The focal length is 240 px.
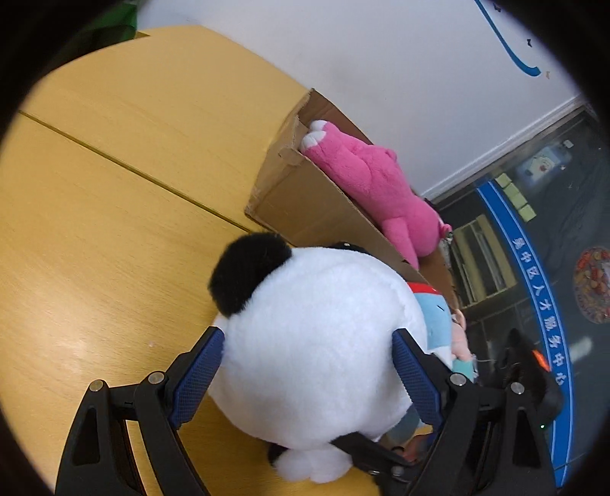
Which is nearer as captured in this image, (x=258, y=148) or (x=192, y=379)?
(x=192, y=379)

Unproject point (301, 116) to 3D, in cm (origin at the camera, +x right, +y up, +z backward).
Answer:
(-0.9, 30.7, -42.3)

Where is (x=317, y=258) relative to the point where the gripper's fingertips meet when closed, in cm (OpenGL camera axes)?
(0.7, 3.8, -0.7)

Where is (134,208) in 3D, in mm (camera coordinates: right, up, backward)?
(-132, 43, -142)

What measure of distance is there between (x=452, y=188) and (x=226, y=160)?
1.215m

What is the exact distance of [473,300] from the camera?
2.782 feet

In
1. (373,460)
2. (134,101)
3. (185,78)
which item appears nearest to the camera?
(373,460)

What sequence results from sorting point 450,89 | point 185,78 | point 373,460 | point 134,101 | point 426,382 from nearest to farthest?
point 426,382 < point 373,460 < point 134,101 < point 185,78 < point 450,89

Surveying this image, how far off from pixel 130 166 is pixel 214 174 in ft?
0.286

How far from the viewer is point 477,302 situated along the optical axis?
83.1 cm

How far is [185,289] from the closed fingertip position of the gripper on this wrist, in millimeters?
89

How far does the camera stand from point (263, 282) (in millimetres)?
127

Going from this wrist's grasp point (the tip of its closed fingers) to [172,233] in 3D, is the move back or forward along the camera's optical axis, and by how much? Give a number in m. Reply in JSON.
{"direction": "forward", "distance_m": 0.030}

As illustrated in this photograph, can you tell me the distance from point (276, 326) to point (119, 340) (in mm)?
100

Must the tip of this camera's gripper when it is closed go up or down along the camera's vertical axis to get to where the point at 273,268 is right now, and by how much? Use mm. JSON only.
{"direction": "up", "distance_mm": 32}

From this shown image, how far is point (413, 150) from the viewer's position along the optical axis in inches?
35.63

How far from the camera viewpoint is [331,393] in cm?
10.5

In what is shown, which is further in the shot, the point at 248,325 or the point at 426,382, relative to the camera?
the point at 248,325

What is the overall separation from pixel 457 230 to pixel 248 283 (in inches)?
48.55

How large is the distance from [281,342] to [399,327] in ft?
0.216

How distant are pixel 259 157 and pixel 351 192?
0.173 meters

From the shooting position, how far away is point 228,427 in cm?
13.0

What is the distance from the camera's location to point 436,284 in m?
0.481

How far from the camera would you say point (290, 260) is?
5.31 inches

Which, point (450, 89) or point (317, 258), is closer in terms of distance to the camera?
point (317, 258)

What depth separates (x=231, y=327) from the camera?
118mm

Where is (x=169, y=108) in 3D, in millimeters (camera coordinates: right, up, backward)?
(-164, 186, -200)
